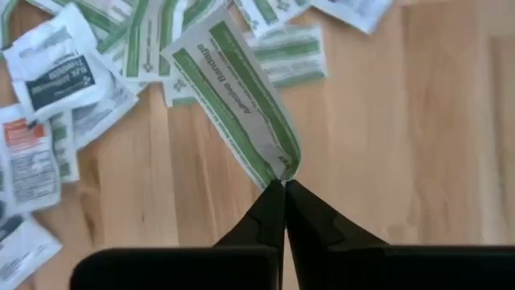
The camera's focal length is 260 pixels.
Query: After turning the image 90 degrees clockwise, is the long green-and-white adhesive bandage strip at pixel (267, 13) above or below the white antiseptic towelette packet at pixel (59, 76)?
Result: below
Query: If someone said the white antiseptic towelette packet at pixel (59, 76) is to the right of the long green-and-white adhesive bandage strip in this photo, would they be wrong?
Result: yes
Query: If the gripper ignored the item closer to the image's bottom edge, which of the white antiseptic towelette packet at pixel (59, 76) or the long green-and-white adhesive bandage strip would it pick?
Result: the long green-and-white adhesive bandage strip
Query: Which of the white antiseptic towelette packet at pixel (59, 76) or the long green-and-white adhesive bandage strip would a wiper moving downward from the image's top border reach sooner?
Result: the long green-and-white adhesive bandage strip
